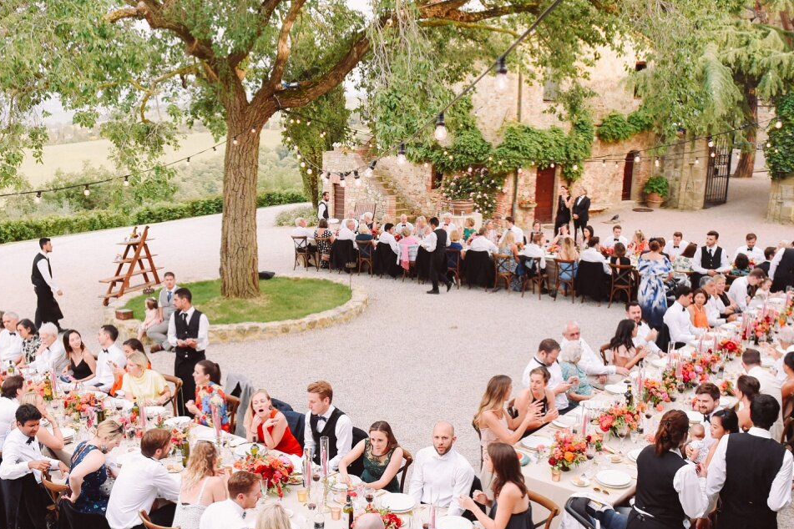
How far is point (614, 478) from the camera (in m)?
5.449
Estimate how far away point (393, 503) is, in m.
5.047
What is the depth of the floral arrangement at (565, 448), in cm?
562.9
